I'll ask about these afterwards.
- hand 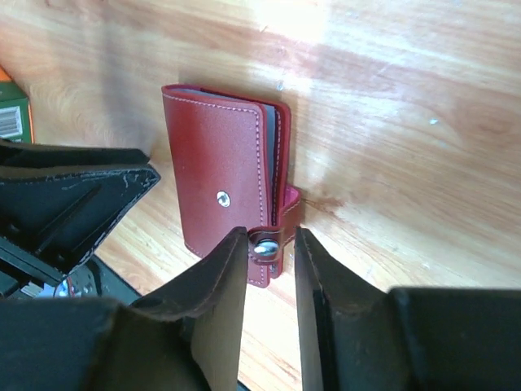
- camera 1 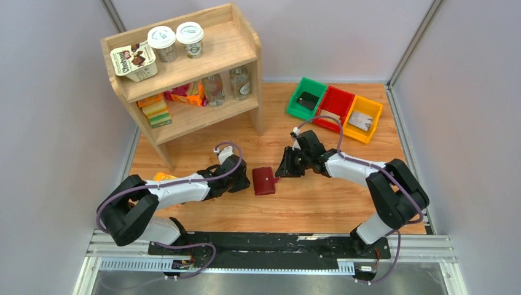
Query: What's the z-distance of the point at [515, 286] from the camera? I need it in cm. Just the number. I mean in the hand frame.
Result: 12.7
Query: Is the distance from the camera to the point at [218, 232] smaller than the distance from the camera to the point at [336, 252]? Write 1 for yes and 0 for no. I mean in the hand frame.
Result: 0
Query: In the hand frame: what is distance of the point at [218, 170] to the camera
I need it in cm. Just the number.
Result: 18.2
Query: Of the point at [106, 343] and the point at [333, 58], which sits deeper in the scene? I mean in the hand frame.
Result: point at [333, 58]
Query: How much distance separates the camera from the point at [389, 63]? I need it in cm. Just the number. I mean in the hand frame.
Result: 12.6
